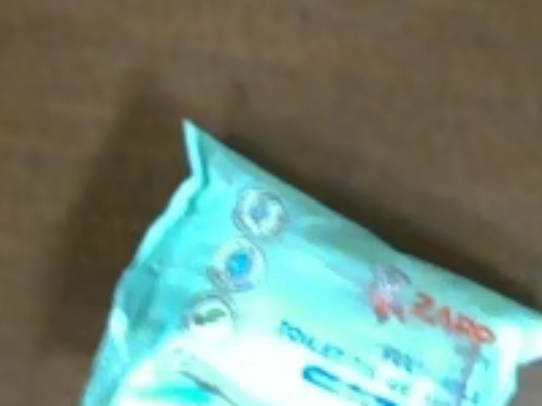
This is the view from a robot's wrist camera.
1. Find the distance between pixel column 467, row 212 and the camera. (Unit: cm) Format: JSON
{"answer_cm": 26}
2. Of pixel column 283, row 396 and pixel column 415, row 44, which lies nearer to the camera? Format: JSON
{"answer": "pixel column 283, row 396"}
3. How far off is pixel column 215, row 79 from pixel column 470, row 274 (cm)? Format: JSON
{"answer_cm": 9}
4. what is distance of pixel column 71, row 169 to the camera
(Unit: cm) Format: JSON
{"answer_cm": 24}
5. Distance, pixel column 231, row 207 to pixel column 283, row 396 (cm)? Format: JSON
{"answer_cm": 5}
